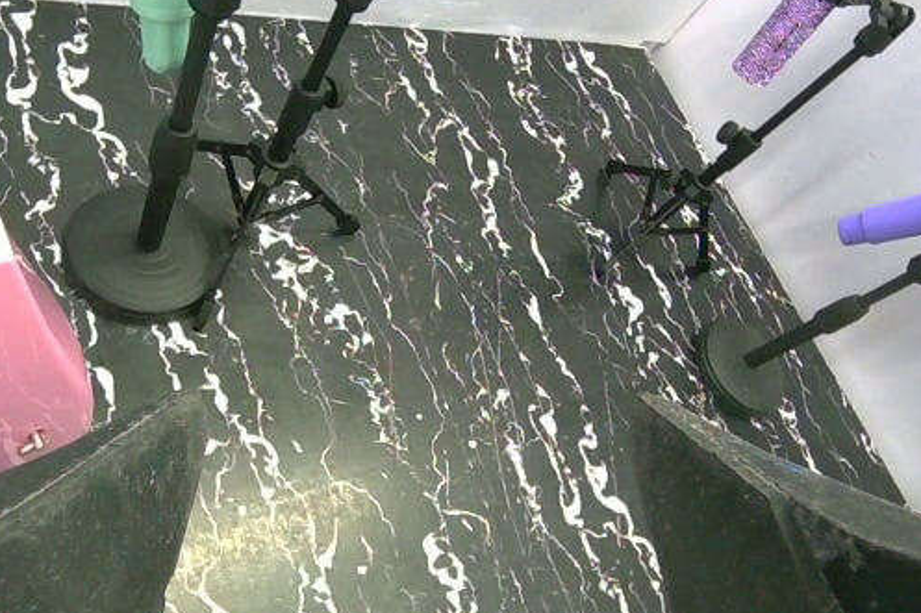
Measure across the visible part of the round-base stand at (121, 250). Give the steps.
Actual size ≈ 10.7 cm
Endpoints: (66, 231), (216, 284)
Size in pixels = sqrt((216 - 66)^2 + (284 - 231)^2) = 159 px
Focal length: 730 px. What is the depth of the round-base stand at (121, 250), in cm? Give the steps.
Depth = focal length * actual size / size in pixels = 730 * 10.7 / 159 = 49.1 cm
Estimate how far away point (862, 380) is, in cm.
82.4
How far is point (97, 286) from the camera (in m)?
0.487
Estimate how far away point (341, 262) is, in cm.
60.0
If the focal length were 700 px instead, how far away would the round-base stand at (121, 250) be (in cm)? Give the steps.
Depth = focal length * actual size / size in pixels = 700 * 10.7 / 159 = 47.1 cm
